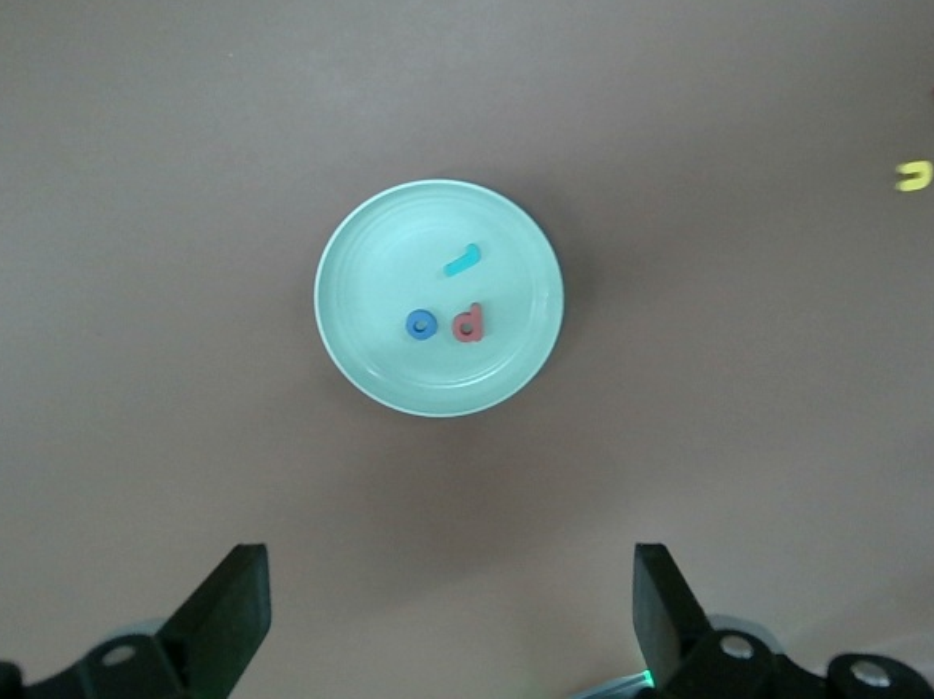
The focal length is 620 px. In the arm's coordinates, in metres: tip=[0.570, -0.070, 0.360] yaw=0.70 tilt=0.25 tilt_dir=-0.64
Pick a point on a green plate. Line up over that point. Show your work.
Green plate: at (440, 252)
Spot straight below the gripper: (453, 255)
Gap right in the picture ≈ -0.010 m
Gap up in the picture ≈ 0.003 m
Picture right, in the arm's axes = (cos(yaw), sin(yaw)) = (cos(0.70), sin(0.70)) = (0.765, 0.644)
Picture up, in the arm's axes = (-sin(yaw), cos(yaw)) = (-0.644, 0.765)
Move = gap right × picture right + gap up × picture up = -0.010 × (0.765, 0.644) + 0.003 × (-0.644, 0.765) = (-0.010, -0.004) m
New position = tip + move = (0.570, -0.070) + (-0.010, -0.004) = (0.560, -0.074) m
Distance to move = √((-0.010)² + (-0.004)²) = 0.011 m
Lined up before moving (within 0.02 m)? 0.011 < 0.02, so yes
